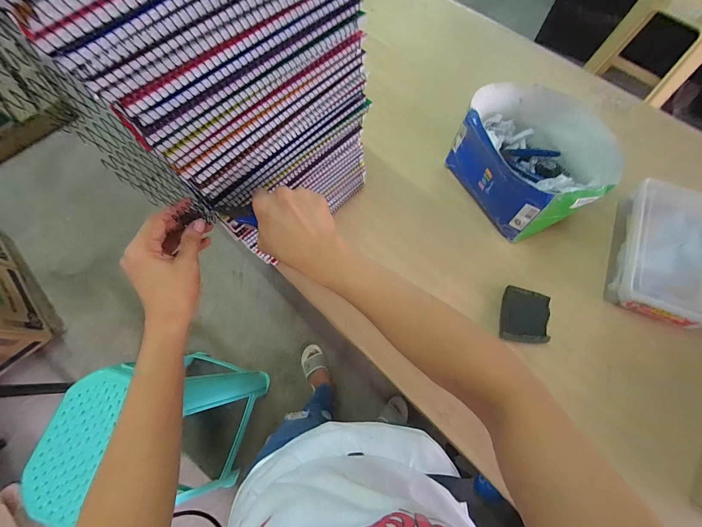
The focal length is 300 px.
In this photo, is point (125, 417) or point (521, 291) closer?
point (125, 417)

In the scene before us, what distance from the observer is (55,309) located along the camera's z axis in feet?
5.150

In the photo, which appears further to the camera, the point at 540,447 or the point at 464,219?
the point at 464,219

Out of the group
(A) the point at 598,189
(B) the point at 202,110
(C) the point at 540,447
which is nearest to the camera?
(C) the point at 540,447

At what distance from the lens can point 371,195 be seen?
63.8 cm

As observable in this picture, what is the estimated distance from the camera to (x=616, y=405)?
53.5 centimetres

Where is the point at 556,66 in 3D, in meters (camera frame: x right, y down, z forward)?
(0.509, -0.487, 0.755)

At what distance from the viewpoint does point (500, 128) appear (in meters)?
0.609

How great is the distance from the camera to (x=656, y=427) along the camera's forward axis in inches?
19.81

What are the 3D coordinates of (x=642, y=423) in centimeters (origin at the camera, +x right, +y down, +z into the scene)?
(49.5, 27.1, 51.8)

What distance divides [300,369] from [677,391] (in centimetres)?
120.1

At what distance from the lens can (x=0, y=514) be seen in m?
1.014

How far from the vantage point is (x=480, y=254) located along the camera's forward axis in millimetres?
586

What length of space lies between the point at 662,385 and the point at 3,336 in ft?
6.901

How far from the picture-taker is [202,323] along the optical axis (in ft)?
4.959

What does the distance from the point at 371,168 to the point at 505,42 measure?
54.5 centimetres

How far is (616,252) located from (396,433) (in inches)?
20.46

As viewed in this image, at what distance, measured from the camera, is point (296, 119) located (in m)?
0.349

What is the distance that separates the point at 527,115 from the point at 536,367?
1.592ft

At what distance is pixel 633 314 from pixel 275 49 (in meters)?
0.693

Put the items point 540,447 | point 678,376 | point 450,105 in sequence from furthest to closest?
point 450,105 > point 678,376 > point 540,447

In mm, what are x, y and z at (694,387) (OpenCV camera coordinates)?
(573, 207, 509)
